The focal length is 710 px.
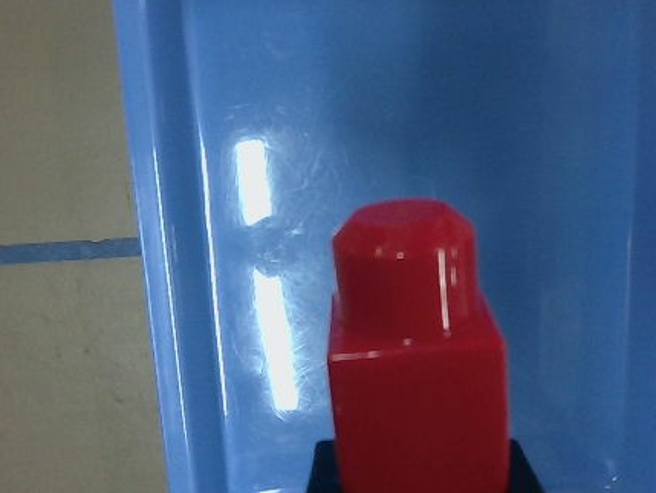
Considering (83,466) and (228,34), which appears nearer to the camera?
(228,34)

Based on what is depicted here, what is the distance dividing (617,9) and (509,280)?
0.456ft

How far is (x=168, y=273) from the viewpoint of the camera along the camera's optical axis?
1.082 ft

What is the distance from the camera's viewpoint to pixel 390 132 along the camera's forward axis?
0.340 meters

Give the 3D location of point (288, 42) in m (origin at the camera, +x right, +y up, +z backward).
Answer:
(-0.019, 0.096, -0.331)

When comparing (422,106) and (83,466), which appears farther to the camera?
(83,466)

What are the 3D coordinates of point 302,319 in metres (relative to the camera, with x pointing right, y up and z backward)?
(-0.013, -0.037, -0.363)

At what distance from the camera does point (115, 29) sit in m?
0.306

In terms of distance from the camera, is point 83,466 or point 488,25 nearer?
point 488,25

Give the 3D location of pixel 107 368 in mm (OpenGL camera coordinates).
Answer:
(-113, -63, -373)

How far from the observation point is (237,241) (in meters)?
0.354

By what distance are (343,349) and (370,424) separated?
0.014m

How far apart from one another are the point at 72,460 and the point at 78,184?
14.9cm

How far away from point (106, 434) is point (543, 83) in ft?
0.938

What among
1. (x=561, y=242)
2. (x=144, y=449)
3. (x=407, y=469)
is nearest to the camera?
(x=407, y=469)

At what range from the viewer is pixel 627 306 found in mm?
357

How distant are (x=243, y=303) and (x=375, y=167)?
0.095 meters

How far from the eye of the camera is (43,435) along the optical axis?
1.258 feet

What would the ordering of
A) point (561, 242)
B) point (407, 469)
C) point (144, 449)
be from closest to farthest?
point (407, 469) < point (561, 242) < point (144, 449)

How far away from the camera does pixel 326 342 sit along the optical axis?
0.366m

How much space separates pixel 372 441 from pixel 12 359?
11.95 inches

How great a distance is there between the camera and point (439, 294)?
4.72 inches

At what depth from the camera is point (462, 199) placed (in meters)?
0.347
